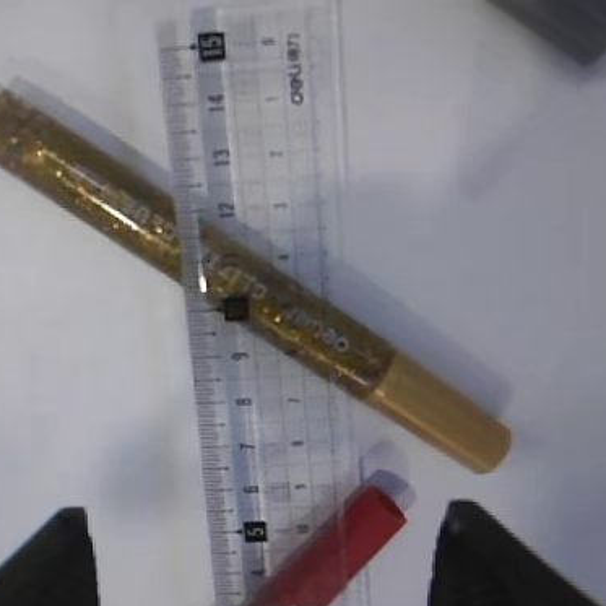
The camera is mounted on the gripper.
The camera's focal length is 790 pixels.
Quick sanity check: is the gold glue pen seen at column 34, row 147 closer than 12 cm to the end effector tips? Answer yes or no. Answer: Yes
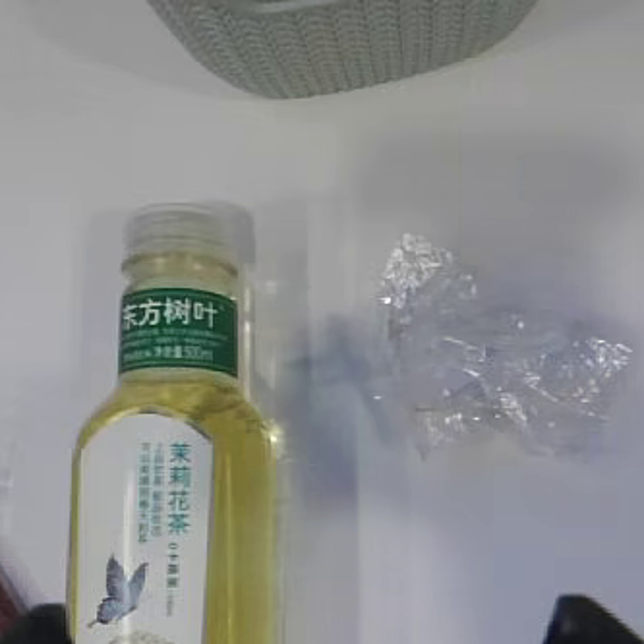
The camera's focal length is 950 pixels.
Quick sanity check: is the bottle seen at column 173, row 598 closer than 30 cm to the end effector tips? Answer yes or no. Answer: Yes
